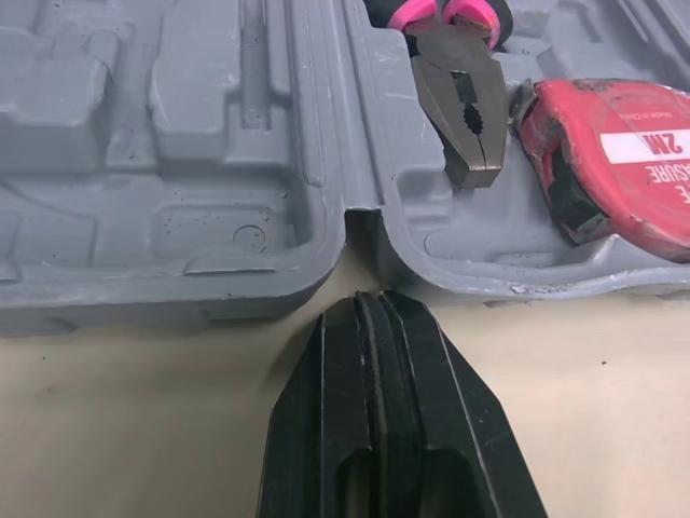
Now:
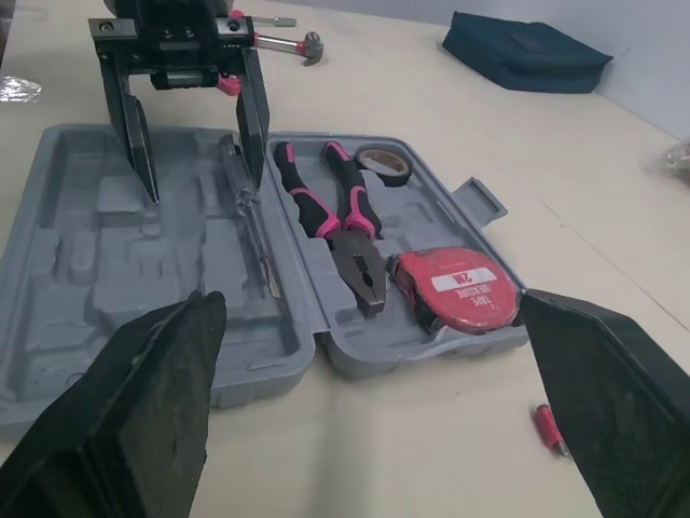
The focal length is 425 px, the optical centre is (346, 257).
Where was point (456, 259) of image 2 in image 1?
[655, 105]
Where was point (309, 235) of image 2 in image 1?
[376, 23]
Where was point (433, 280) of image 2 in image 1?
[605, 138]
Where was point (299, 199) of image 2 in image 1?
out of view
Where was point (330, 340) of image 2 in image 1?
[380, 228]
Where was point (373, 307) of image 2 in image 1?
[475, 174]
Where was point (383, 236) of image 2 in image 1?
[509, 50]
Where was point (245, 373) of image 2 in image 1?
[182, 277]
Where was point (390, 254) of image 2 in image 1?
[522, 80]
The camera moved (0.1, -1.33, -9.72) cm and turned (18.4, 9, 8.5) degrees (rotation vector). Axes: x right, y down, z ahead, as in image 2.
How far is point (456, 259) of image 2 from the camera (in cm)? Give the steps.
In image 1: (655, 105)
Lens distortion: small
Corrected for the turn = (655, 105) rotated by (-18.4, -9, -8.5) degrees = (534, 222)
Parallax in x = 534 − 456 = 78 px
Pixels from centre = 534 − 346 = 188 px
Depth = (focal length × move right − pixels from centre × move ahead) / parallax = (425 × 0.1 − 188 × (-9.72)) / 78 = (42.5 − (-1827.36)) / 78 = 1869.86 / 78 = 24.0 cm
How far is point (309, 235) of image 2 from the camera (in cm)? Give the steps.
In image 1: (376, 23)
Lens distortion: small
Corrected for the turn = (376, 23) rotated by (-18.4, -9, -8.5) degrees = (287, 181)
Parallax in y = 181 − 235 = -54 px
Pixels from centre = 181 − 257 = -76 px
Depth = (focal length × move down − pixels from centre × move ahead) / parallax = (425 × (-1.33) − (-76) × (-9.72)) / (-54) = (-565.25 − 738.72) / (-54) = -1303.97 / (-54) = 24.1 cm
